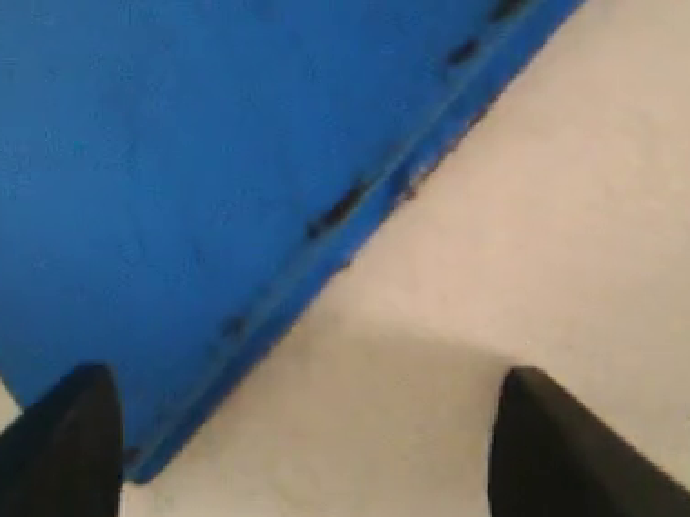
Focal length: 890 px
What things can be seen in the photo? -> A blue flat-sided object with dark marks, a pale surface, and two dark gripper fingers
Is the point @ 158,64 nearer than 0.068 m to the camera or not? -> No
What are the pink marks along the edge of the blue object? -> The marks are dark, not pink.
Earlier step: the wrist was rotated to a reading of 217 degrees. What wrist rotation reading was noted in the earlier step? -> 217 degrees
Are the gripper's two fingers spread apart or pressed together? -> Spread apart
